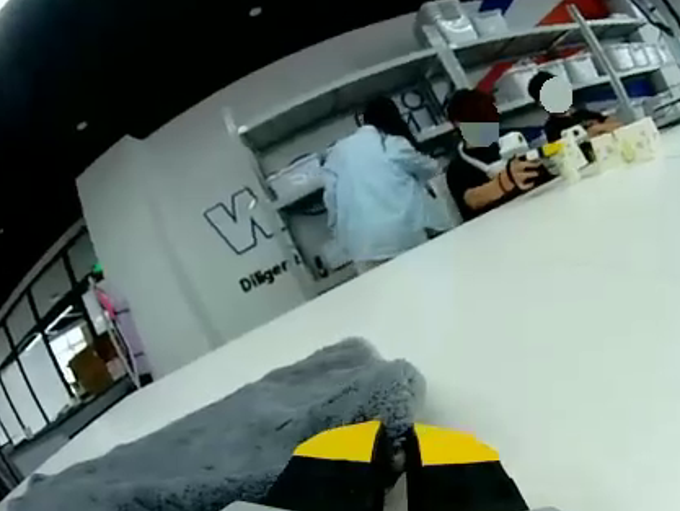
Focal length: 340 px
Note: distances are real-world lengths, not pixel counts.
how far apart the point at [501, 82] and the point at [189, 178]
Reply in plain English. Straight line: 253 centimetres.
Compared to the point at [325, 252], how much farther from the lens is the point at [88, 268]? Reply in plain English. My estimate is 75 centimetres.
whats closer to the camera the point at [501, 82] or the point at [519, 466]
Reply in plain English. That would be the point at [519, 466].
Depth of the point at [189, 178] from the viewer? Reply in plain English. Somewhere near 265 centimetres.
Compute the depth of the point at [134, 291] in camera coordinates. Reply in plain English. Looks like 247 centimetres.
